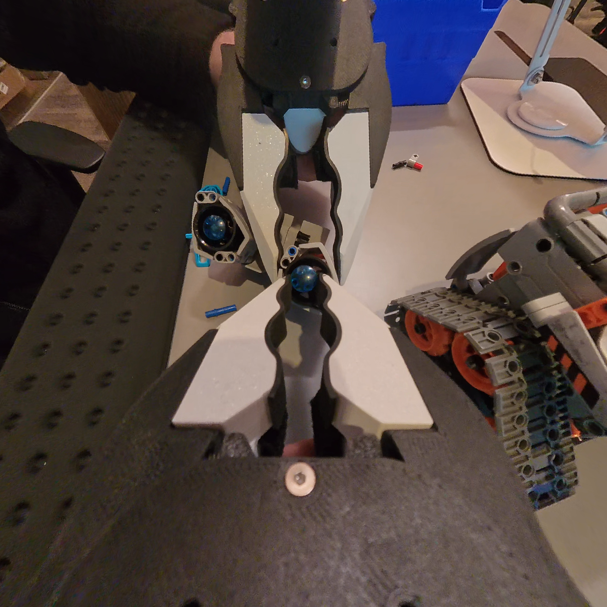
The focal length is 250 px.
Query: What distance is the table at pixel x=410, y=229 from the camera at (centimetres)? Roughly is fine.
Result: 25 centimetres
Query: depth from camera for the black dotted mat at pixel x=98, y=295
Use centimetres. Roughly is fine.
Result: 19 centimetres
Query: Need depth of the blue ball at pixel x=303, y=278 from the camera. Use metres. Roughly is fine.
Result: 0.15 metres
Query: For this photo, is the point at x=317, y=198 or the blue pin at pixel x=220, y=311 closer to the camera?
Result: The blue pin at pixel x=220, y=311
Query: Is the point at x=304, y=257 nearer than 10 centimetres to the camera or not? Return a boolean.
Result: False
